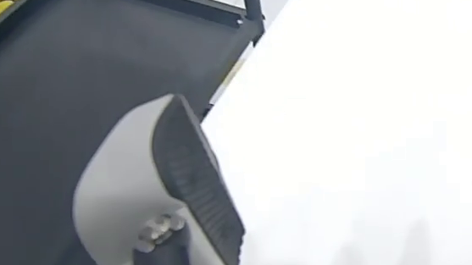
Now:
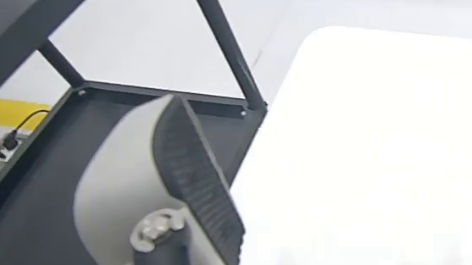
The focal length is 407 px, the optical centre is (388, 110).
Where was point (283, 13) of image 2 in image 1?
out of view
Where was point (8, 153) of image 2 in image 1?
out of view
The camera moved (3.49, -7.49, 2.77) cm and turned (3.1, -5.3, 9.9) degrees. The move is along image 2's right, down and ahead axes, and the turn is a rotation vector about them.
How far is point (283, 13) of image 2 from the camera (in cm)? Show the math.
Match in image 1: out of view, so can't triangulate
Depth ~ 149.6 cm
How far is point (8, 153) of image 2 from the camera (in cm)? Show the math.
Match in image 1: out of view, so can't triangulate
Depth ~ 111.6 cm
